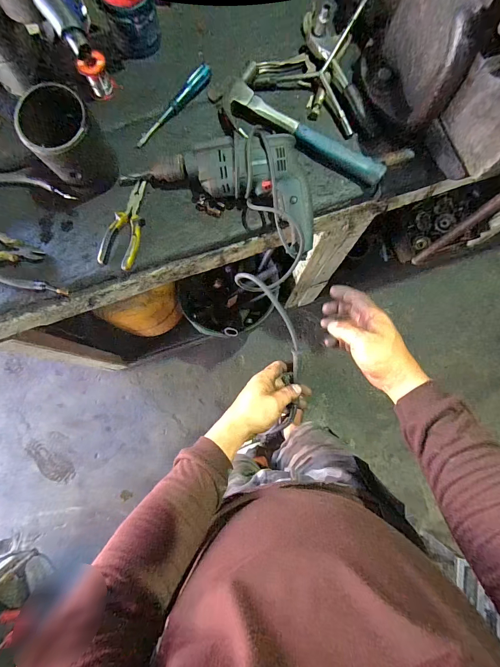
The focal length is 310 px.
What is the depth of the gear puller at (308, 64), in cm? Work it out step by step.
Edges: (313, 3), (313, 121)
Physical size ≈ 21.9 cm
Size in the image = 121 - 3 = 118 px
Distance from the camera = focal length * physical size / size in the image = 310 * 21.9 / 118 = 57.5 cm
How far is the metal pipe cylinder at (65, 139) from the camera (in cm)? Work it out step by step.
Edges: (28, 90), (107, 190)
Physical size ≈ 21.8 cm
Size in the image = sqrt((107 - 28)^2 + (190 - 90)^2) = 127 px
Distance from the camera = focal length * physical size / size in the image = 310 * 21.8 / 127 = 53.2 cm
